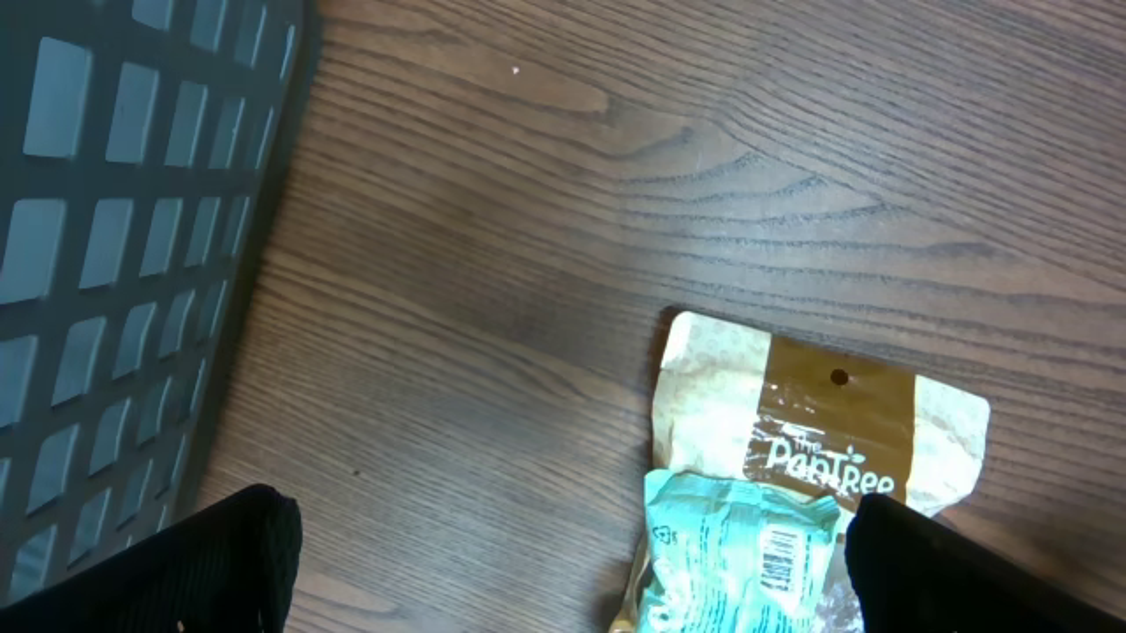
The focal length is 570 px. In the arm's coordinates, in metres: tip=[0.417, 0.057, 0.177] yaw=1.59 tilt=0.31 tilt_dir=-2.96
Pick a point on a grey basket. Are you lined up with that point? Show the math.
Grey basket: at (146, 90)
Going straight down, the gripper lands at: (583, 331)
Error right in the image: about -0.113 m
Error up in the image: about 0.084 m
Image right, in the arm's axes = (cos(yaw), sin(yaw)) = (cos(1.59), sin(1.59)) = (-0.019, 1.000)
Image up, in the arm's axes = (-sin(yaw), cos(yaw)) = (-1.000, -0.019)
Move = error right * image right + error up * image up = -0.113 * (-0.019, 1.000) + 0.084 * (-1.000, -0.019) = (-0.082, -0.115) m
New position = tip + move = (0.417, 0.057) + (-0.082, -0.115) = (0.335, -0.058) m
Length of the move = sqrt((-0.082)^2 + (-0.115)^2) = 0.141 m
Lined up (within 0.02 m)? 0.141 >= 0.02, so no
